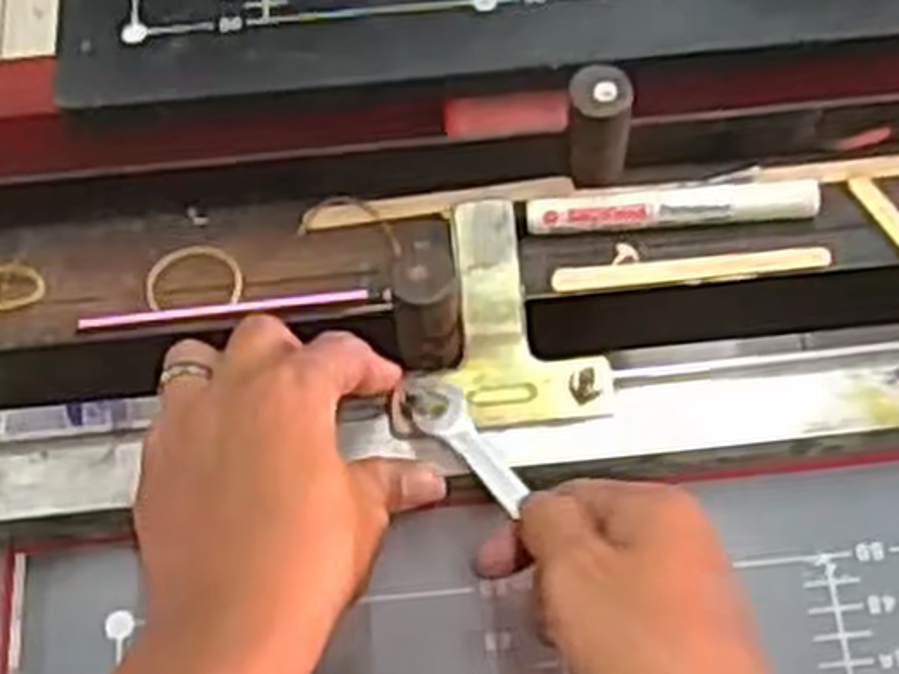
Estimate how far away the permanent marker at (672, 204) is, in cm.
54.9
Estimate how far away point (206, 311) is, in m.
0.54
